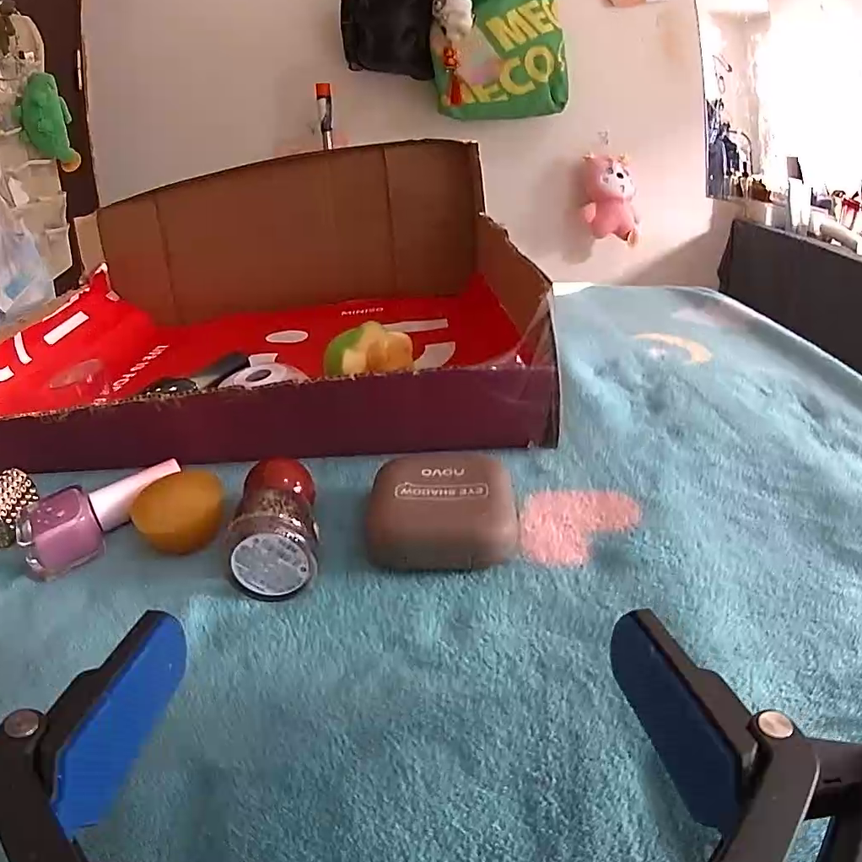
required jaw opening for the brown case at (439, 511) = 4.8cm
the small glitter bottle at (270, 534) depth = 14.8cm
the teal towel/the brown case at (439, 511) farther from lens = The brown case
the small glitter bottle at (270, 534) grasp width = 2.8cm
